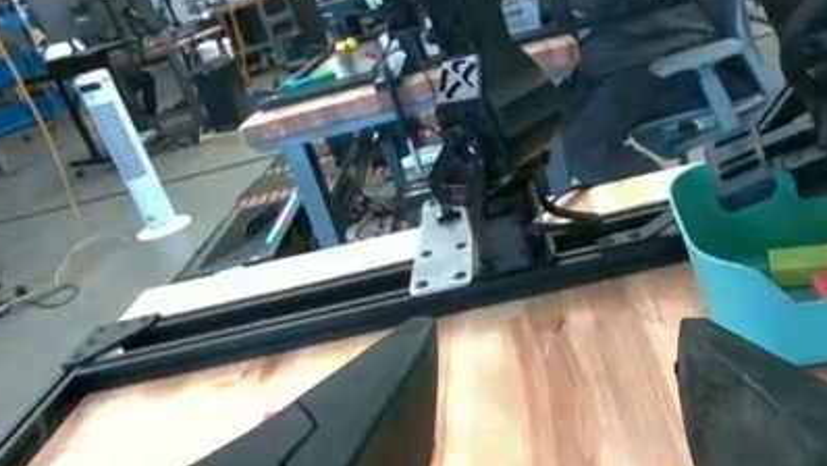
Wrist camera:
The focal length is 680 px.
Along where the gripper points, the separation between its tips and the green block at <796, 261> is 311 mm.
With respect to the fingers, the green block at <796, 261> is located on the right.
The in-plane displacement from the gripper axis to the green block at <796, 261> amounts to 181 mm right and 110 mm down.
